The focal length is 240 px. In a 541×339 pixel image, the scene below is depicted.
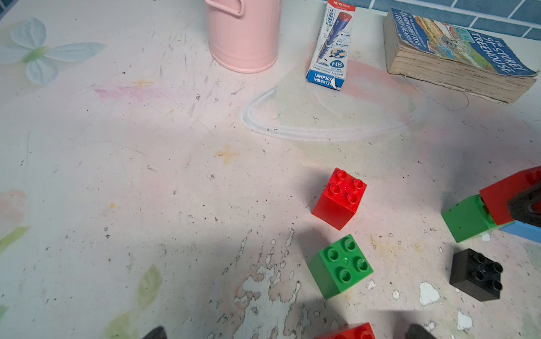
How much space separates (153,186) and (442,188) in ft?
1.017

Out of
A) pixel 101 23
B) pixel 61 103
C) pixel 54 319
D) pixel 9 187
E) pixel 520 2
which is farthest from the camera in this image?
pixel 520 2

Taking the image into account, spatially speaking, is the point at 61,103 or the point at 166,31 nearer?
the point at 61,103

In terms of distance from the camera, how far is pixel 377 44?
0.400 metres

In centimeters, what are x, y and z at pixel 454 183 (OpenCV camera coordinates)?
(21.6, 1.6, 26.9)

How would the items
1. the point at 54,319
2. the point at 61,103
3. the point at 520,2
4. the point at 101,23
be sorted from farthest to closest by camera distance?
the point at 520,2, the point at 101,23, the point at 61,103, the point at 54,319

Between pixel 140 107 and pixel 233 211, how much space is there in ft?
0.531

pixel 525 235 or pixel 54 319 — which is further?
pixel 525 235

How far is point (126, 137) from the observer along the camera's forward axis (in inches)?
10.53

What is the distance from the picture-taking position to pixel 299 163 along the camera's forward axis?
0.266 meters

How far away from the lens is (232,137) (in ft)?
0.911

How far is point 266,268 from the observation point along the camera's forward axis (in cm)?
20.6

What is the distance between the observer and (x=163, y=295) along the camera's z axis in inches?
7.49

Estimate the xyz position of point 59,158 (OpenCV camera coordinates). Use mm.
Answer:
(-203, -8, 249)

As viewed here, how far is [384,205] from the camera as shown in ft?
0.808

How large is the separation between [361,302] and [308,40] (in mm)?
348

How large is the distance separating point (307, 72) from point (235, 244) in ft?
0.759

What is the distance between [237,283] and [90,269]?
0.117 metres

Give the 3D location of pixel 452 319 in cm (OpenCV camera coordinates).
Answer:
(16.1, 12.4, 19.3)

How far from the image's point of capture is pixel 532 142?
317 mm

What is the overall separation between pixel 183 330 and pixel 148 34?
35.1 cm

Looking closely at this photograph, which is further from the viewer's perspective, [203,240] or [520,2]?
[520,2]

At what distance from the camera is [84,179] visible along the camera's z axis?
0.785 ft
